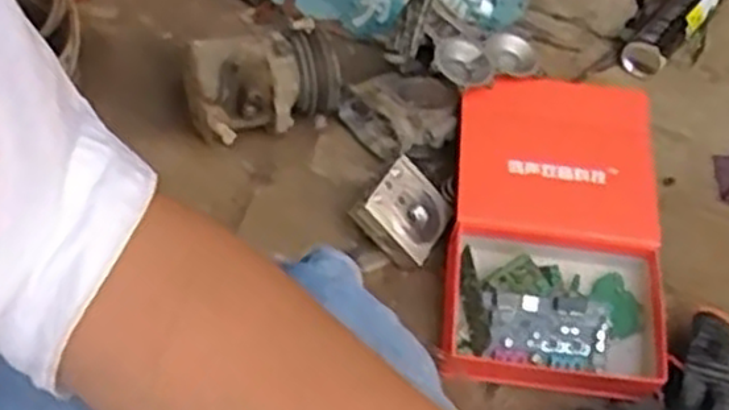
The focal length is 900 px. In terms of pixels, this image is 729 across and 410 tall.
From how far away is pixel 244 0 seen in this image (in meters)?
1.18

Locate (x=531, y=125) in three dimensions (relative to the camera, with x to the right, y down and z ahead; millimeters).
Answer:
(183, -87, 997)

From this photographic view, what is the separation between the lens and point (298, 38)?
1.02 meters

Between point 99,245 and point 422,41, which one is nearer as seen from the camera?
point 99,245

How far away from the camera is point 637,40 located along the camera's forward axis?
1.16 metres

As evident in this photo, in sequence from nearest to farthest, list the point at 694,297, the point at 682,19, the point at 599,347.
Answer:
the point at 599,347 < the point at 694,297 < the point at 682,19

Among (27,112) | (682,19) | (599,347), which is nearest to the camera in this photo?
(27,112)

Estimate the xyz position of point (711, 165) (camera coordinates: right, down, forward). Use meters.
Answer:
(0.423, -0.048, 1.120)

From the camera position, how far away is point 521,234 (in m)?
0.96

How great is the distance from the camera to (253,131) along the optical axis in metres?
1.06

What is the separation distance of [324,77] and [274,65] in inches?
2.58

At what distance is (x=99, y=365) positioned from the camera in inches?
12.78

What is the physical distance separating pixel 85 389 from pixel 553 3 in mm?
1020

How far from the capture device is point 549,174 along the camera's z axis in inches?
38.28

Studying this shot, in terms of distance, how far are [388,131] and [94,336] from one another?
2.445 ft

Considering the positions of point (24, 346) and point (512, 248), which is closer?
point (24, 346)

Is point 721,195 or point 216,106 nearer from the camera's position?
point 216,106

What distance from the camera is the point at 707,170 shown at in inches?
43.87

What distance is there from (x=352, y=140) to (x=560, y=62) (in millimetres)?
342

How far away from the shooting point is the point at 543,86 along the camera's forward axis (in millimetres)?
1021

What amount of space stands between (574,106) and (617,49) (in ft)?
0.80

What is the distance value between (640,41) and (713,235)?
0.27m

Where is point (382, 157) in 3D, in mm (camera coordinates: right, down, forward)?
(21, -55, 1047)
